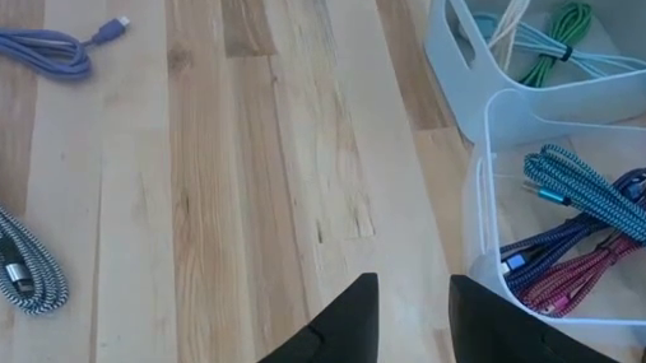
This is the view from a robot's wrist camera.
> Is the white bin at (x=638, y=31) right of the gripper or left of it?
right
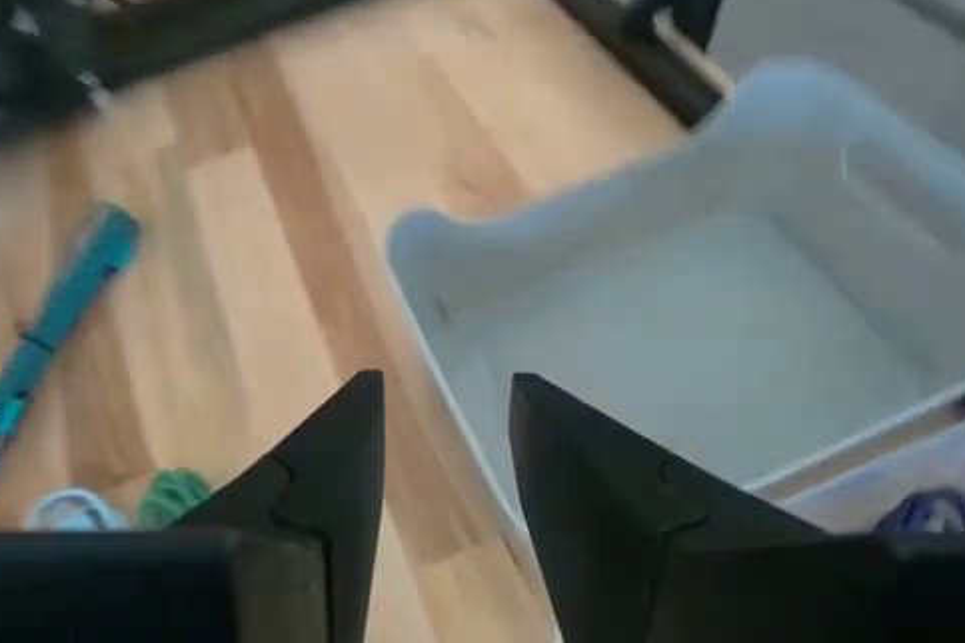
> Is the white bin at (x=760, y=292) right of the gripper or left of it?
right
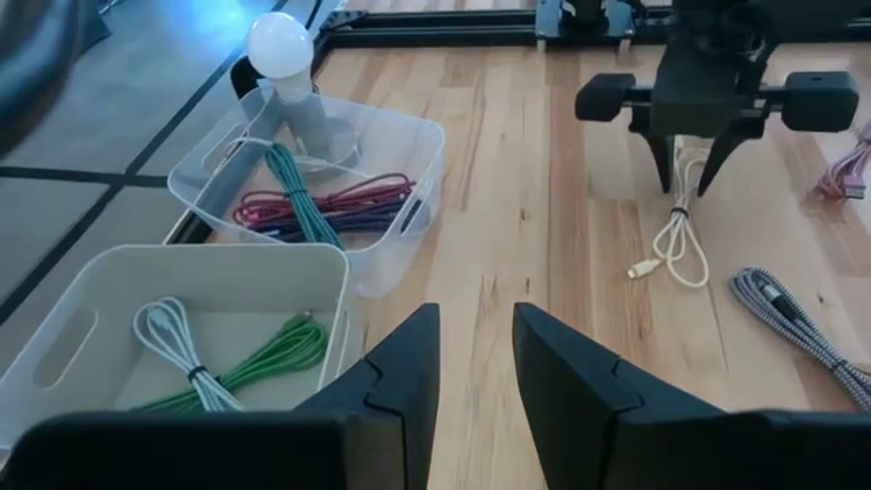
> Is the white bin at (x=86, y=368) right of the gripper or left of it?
left
